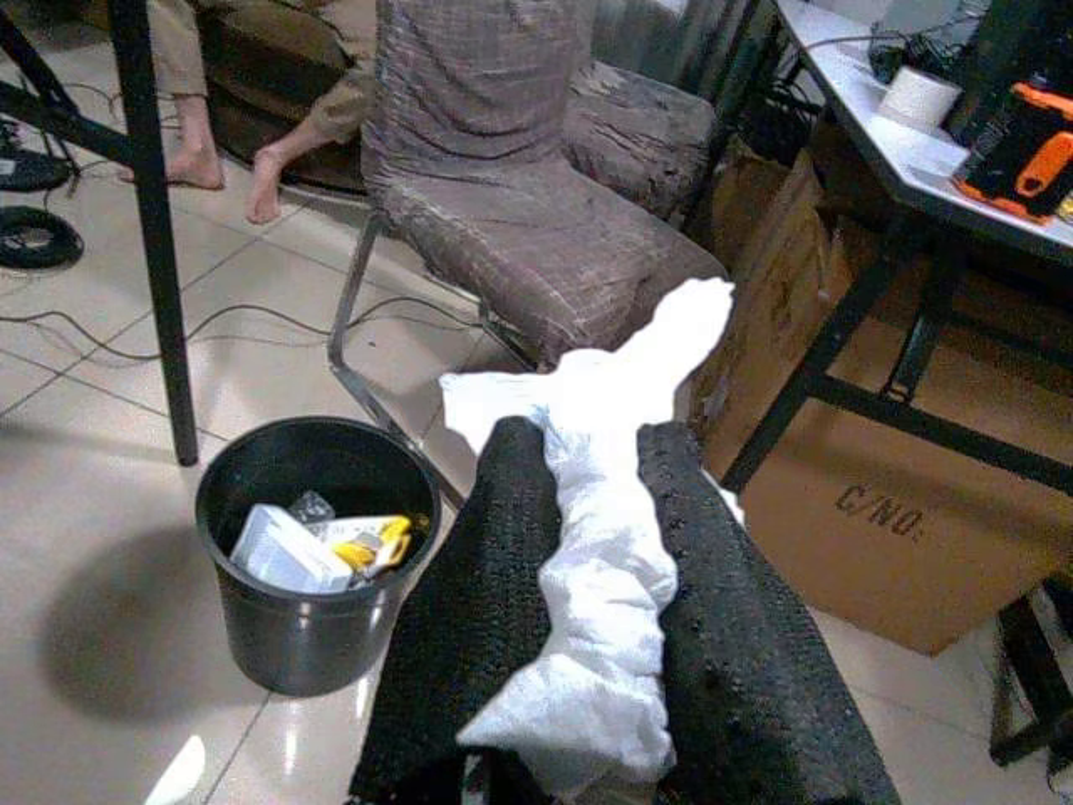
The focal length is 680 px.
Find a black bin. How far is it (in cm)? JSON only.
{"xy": [366, 477], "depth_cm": 85.0}
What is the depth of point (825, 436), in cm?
89.0
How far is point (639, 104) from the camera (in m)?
1.52
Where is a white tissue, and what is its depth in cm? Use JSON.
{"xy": [609, 713], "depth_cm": 5.7}
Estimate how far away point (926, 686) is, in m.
1.02
